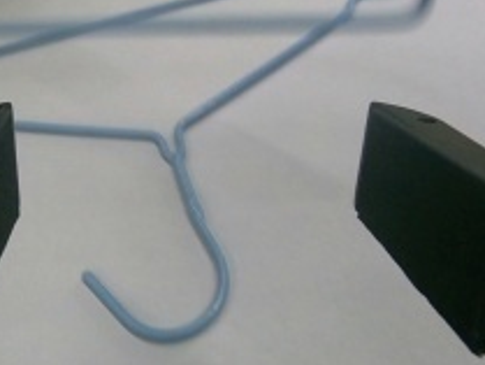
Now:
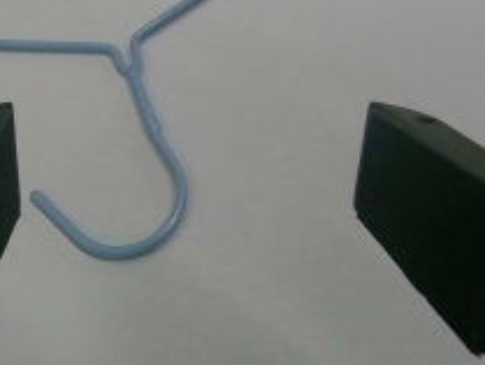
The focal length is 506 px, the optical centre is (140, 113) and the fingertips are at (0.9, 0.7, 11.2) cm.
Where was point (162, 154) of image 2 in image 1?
[205, 240]
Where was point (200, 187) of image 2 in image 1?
[241, 274]
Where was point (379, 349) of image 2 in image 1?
out of view
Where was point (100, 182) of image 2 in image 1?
[147, 265]
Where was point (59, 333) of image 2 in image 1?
out of view
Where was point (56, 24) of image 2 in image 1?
[106, 110]
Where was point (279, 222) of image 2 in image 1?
[316, 311]
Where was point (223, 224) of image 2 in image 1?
[263, 311]
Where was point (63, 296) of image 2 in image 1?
out of view
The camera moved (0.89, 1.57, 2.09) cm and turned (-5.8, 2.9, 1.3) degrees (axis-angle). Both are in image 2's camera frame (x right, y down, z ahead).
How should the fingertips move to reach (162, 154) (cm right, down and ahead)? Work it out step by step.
In image 1: (205, 240)
Lens distortion: small
With the camera's turn undone = (205, 240) rotated by (5.8, -2.9, -1.3) degrees = (180, 185)
Disparity in y = 185 - 154 = 31 px
Pixels from centre = 185 - 113 = 72 px
Depth = (focal length · move down - pixels from centre · move ahead) / disparity = (506 · 1.57 - 72 · 2.09) / 31 = (794.42 - 150.48) / 31 = 643.94 / 31 = 20.8 cm
Right of the camera = (x - centre x) · depth / focal length = (162 - 140) · 20.8 / 506 = 0.9 cm
Down from the camera = (y - centre y) · depth / focal length = (154 - 113) · 20.8 / 506 = 1.7 cm
From the fingertips = (right, down, depth) - fingertips = (0.9, 1.7, 20.8) - (0.9, 0.7, 11.2) = (0.0, 1.0, 9.6) cm
Between the fingers? no
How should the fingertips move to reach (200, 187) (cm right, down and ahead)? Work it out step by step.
In image 1: (241, 274)
Lens distortion: small
With the camera's turn undone = (241, 274) rotated by (5.8, -2.9, -1.3) degrees = (215, 216)
Disparity in y = 216 - 187 = 29 px
Pixels from centre = 216 - 113 = 103 px
Depth = (focal length · move down - pixels from centre · move ahead) / disparity = (506 · 1.57 - 103 · 2.09) / 29 = (794.42 - 215.27) / 29 = 579.15 / 29 = 20.0 cm
Right of the camera = (x - centre x) · depth / focal length = (200 - 140) · 20.0 / 506 = 2.4 cm
Down from the camera = (y - centre y) · depth / focal length = (187 - 113) · 20.0 / 506 = 2.9 cm
From the fingertips = (right, down, depth) - fingertips = (2.4, 2.9, 20.0) - (0.9, 0.7, 11.2) = (1.5, 2.2, 8.8) cm
Between the fingers? no
